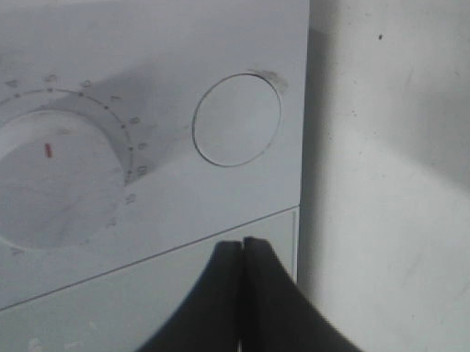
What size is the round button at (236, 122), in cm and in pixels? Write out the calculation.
Real size ≈ 3.5 cm
Edges: (236, 73), (236, 166)
Size in the image = 166 - 73 = 93 px
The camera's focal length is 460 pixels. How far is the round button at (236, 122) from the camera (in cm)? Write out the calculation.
Distance from the camera = focal length × real size / size in the image = 460 × 3.5 / 93 = 17.3 cm
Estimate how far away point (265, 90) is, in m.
0.164
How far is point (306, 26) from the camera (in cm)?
16.2
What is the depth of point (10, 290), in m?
0.149
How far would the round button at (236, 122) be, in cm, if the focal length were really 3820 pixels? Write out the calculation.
Distance from the camera = focal length × real size / size in the image = 3820 × 3.5 / 93 = 143.8 cm
